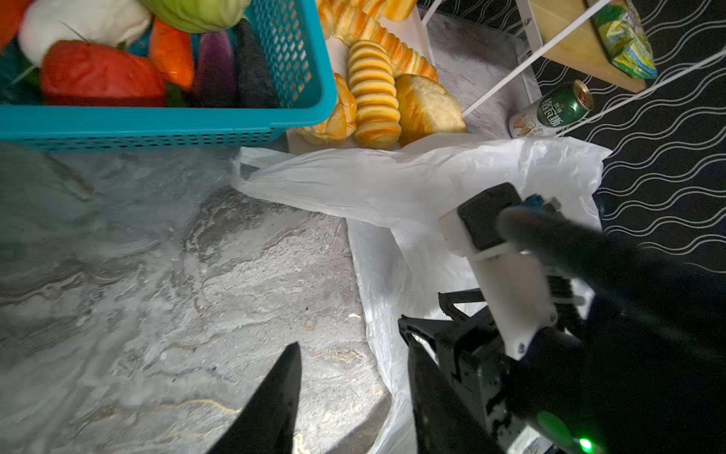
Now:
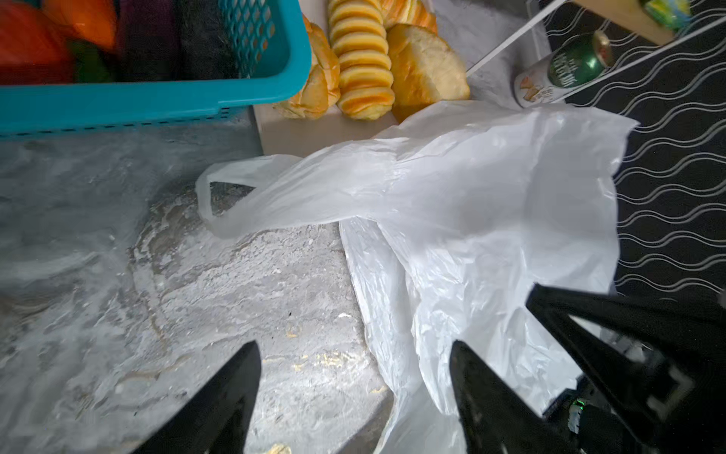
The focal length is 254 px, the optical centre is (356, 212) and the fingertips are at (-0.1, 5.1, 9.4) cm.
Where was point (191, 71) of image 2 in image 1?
[244, 105]
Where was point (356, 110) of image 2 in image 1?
[368, 139]
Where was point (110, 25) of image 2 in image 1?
[191, 73]
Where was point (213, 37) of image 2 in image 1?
[261, 82]
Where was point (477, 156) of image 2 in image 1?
[470, 171]
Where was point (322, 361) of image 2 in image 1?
[333, 356]
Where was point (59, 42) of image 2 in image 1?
[161, 83]
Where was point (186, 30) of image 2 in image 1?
[243, 77]
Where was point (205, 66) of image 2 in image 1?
[254, 102]
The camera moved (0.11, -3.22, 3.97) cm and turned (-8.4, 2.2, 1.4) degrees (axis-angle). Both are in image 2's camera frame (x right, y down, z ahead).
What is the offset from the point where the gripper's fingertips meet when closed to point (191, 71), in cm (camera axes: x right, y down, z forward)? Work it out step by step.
Same point in image 1: (244, 105)
Lens distortion: small
Without the rotation = (244, 105) rotated by (8.4, -2.2, -1.4) degrees = (219, 59)
Disparity in x = 219 − 191 = 28 px
Pixels from centre = 219 − 356 = -137 px
Depth = (focal length × move right − pixels from centre × move ahead) ÷ disparity = (254 × 0.11 − (-137) × 3.97) ÷ 28 = (27.94 − (-543.89)) ÷ 28 = 571.83 ÷ 28 = 20.4 cm
Right of the camera ≈ -13.2 cm
Down from the camera ≈ -10.6 cm
Offset = (right, down, depth) − fingertips = (-13.2, -10.6, 20.4) − (-0.1, 5.1, 9.4) = (-13.1, -15.7, 11.0) cm
Between the fingers? no
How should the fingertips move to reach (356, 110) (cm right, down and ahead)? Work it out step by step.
Same point in image 1: (368, 139)
Lens distortion: small, but non-square pixels can throw off triangulation
Estimated depth ≈ 26.9 cm
Right of the camera ≈ -0.1 cm
Down from the camera ≈ -10.1 cm
Offset = (right, down, depth) − fingertips = (-0.1, -10.1, 26.9) − (-0.1, 5.1, 9.4) = (0.0, -15.2, 17.5) cm
Between the fingers? no
